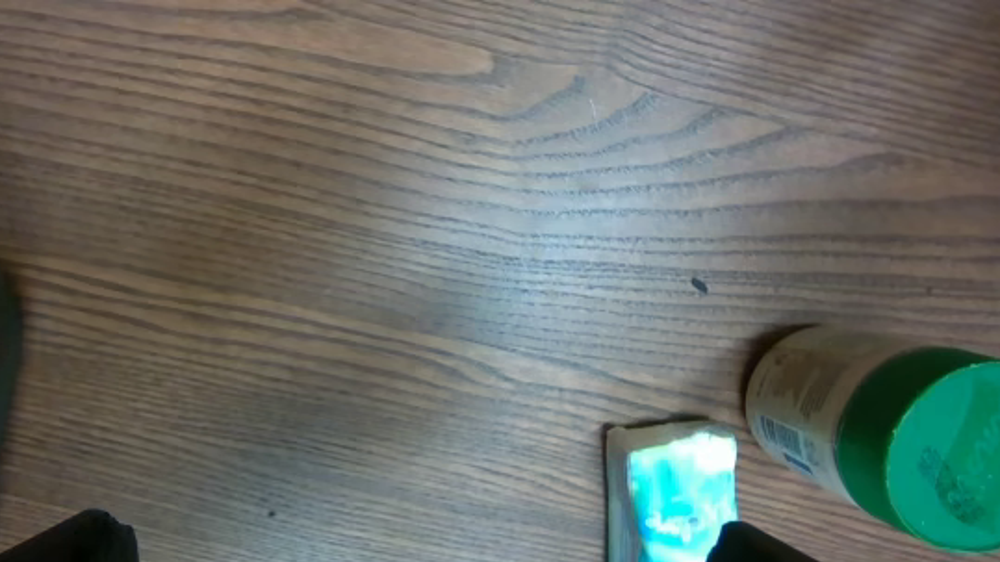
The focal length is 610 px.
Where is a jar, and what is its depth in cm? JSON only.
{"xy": [874, 408], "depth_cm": 20.0}
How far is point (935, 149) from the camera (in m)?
0.262
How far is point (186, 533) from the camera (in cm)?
27.8
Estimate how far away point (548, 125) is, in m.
0.256
